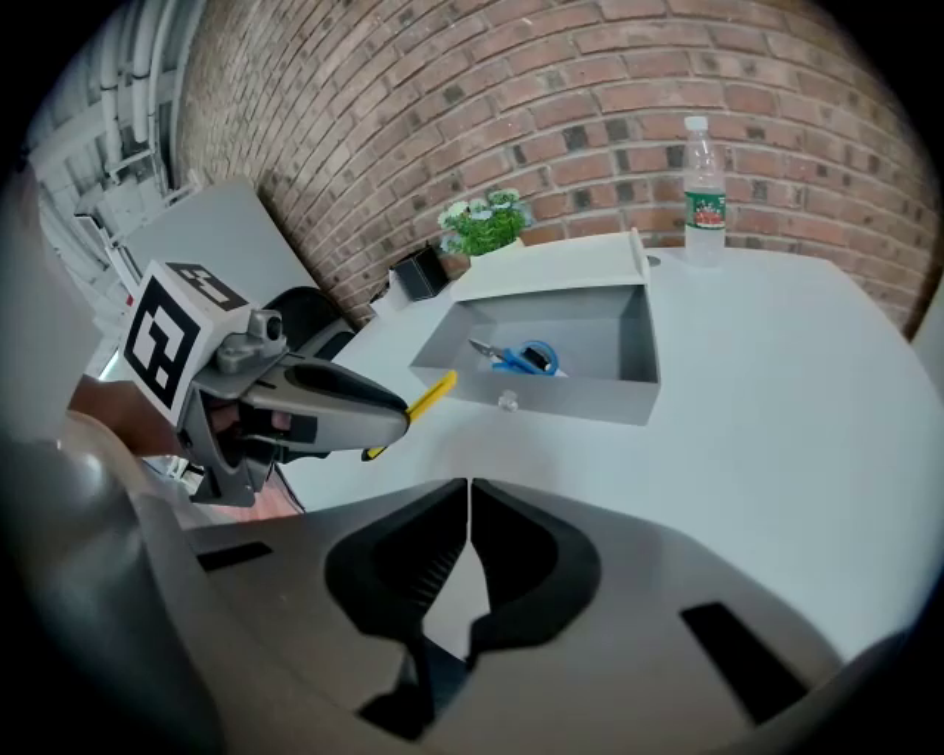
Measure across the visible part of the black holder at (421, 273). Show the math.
Real span ≈ 11.4 cm
Edges: (403, 285), (441, 264)
Span in pixels = sqrt((441 - 403)^2 + (285 - 264)^2) = 43 px
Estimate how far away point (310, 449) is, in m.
0.111
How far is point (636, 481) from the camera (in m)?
0.131
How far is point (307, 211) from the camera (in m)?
0.573
